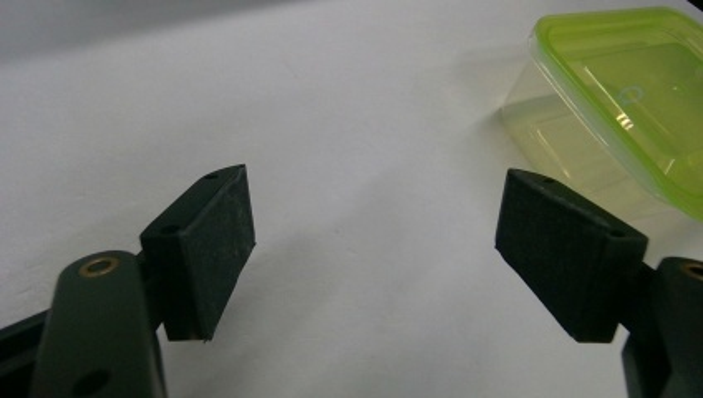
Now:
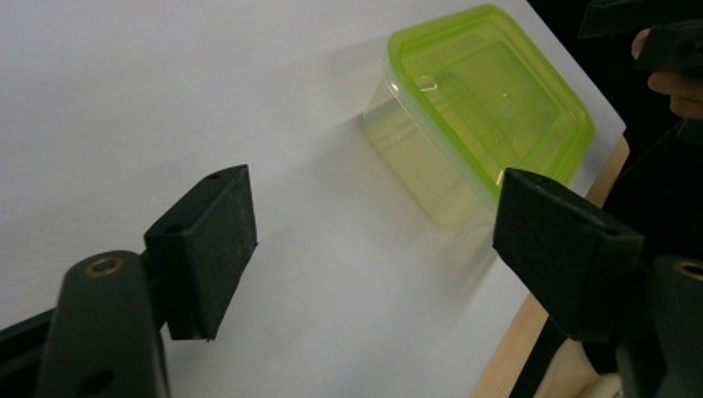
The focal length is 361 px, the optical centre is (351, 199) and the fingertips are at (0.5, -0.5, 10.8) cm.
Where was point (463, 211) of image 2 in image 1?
[624, 202]
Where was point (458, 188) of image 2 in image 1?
[617, 177]
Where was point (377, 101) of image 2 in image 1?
[518, 93]
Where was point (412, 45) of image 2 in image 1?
[564, 30]
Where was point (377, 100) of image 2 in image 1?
[518, 91]
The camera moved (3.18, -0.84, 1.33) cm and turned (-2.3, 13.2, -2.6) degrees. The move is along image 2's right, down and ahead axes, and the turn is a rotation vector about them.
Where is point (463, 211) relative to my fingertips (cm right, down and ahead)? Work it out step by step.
Same point in image 1: (624, 202)
Lens distortion: small
With the camera's turn undone = (624, 202) rotated by (2.3, -13.2, 2.6) degrees = (511, 197)
Disparity in x = 511 - 463 = 48 px
Pixels from centre = 511 - 351 = 160 px
Depth = (focal length * move right - pixels from centre * move ahead) / disparity = (361 * 3.18 - 160 * 1.33) / 48 = (1147.98 - 212.8) / 48 = 935.18 / 48 = 19.5 cm
Right of the camera = (x - centre x) * depth / focal length = (463 - 351) * 19.5 / 361 = 6.0 cm
Down from the camera = (y - centre y) * depth / focal length = (211 - 199) * 19.5 / 361 = 0.6 cm
Offset = (right, down, depth) - fingertips = (6.0, 0.6, 19.5) - (0.5, -0.5, 10.8) = (5.5, 1.1, 8.7) cm
Is that point where the fingertips would close? no
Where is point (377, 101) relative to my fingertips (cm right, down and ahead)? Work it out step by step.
Same point in image 1: (518, 93)
Lens distortion: small
With the camera's turn undone = (518, 93) rotated by (2.3, -13.2, 2.6) degrees = (431, 91)
Disparity in x = 431 - 377 = 54 px
Pixels from centre = 431 - 351 = 80 px
Depth = (focal length * move right - pixels from centre * move ahead) / disparity = (361 * 3.18 - 80 * 1.33) / 54 = (1147.98 - 106.4) / 54 = 1041.58 / 54 = 19.3 cm
Right of the camera = (x - centre x) * depth / focal length = (377 - 351) * 19.3 / 361 = 1.4 cm
Down from the camera = (y - centre y) * depth / focal length = (101 - 199) * 19.3 / 361 = -5.2 cm
Offset = (right, down, depth) - fingertips = (1.4, -5.2, 19.3) - (0.5, -0.5, 10.8) = (0.9, -4.7, 8.5) cm
Is that point where the fingertips would close? no
